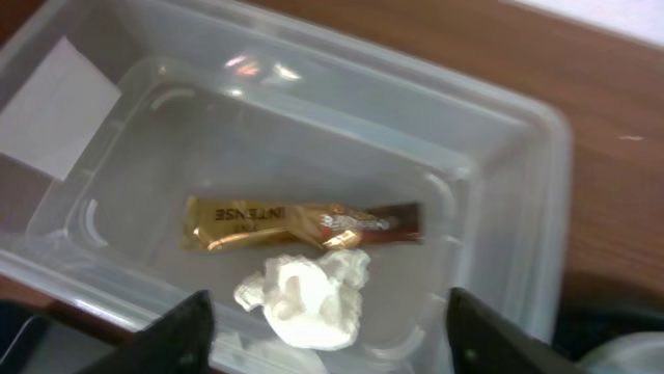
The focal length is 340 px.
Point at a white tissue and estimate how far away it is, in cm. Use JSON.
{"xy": [305, 292], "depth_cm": 19.4}
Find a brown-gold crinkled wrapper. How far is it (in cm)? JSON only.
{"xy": [226, 224], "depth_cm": 24.8}
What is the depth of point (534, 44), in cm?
33.8
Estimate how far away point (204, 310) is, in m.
0.09
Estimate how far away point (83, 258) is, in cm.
25.1
